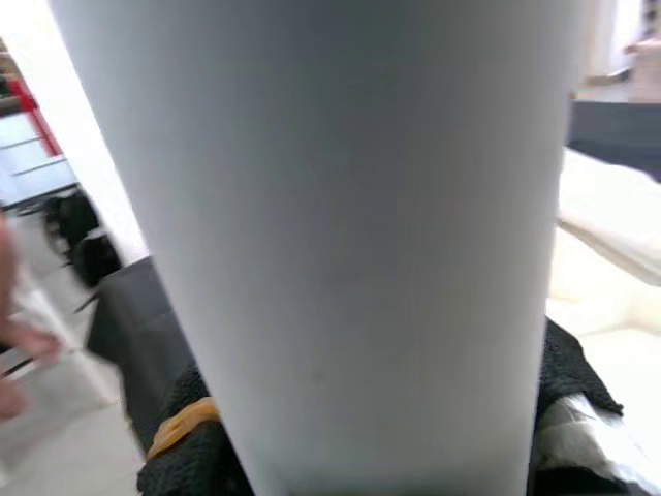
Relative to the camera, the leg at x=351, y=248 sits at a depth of 4 cm.
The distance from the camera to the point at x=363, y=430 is 6 cm.
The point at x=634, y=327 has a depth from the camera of 24 cm.
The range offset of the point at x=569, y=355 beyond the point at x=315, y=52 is 3 cm.
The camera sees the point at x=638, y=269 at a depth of 27 cm.
